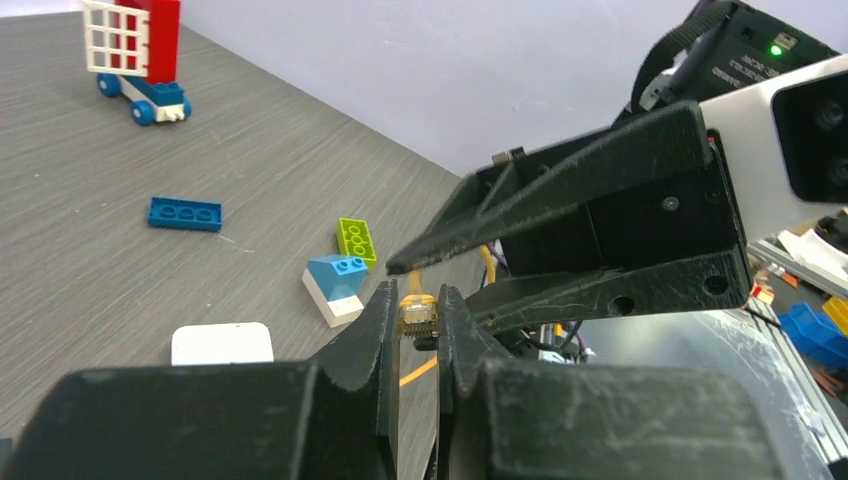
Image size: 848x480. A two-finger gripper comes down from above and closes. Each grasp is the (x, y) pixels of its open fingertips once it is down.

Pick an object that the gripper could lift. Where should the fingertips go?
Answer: [[308, 293], [369, 276]]

